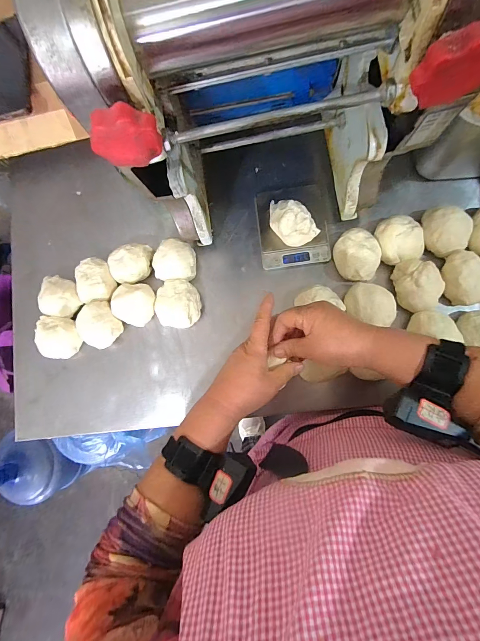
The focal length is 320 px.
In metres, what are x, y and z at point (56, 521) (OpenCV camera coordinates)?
(-0.772, 0.843, 1.336)

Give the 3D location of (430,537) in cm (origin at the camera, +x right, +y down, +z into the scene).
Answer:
(11.1, 12.6, 18.4)

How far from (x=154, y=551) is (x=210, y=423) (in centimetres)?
12.4

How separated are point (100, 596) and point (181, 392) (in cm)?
25.8

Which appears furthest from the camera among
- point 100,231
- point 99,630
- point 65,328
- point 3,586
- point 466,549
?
point 3,586

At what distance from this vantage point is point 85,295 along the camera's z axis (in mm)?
509

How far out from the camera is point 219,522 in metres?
0.258

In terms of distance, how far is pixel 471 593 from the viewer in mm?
159

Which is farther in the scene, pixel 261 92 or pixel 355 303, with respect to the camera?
pixel 355 303

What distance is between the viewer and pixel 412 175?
0.491m

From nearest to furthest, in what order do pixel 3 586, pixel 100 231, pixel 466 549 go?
pixel 466 549, pixel 100 231, pixel 3 586

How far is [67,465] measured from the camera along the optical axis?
1.024 m

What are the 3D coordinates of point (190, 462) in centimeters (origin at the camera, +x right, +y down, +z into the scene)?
(-5.2, 14.8, 33.1)

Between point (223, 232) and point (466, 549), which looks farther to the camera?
point (223, 232)

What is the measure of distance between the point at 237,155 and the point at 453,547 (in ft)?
1.804

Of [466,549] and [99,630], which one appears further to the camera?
[99,630]

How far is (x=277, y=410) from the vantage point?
0.793 metres

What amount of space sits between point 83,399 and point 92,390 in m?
0.023

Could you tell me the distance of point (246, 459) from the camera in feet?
1.063

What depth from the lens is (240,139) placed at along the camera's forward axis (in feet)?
1.332

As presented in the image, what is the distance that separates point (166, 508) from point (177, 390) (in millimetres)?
201

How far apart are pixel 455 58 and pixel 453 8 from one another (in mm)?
32

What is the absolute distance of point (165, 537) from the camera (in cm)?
30.3
